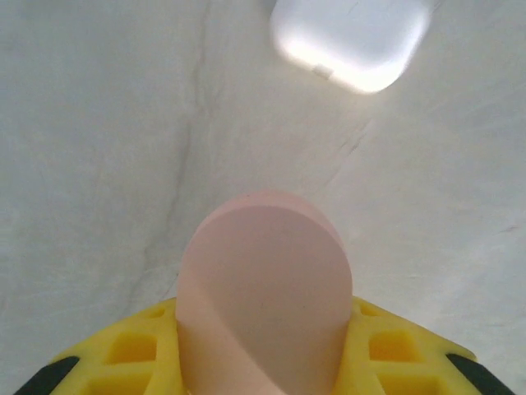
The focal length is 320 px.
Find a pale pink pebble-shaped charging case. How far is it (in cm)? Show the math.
Pixel: (265, 281)
Opposite edges: (177, 293), (351, 293)
Apparent size = 351 − 177 = 174 px
Real size ≈ 3.9 cm
Depth = focal length × real size ÷ apparent size = 320 × 3.9 ÷ 174 = 7.2 cm
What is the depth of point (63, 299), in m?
0.15
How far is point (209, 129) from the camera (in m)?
0.15
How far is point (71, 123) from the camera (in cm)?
14.9
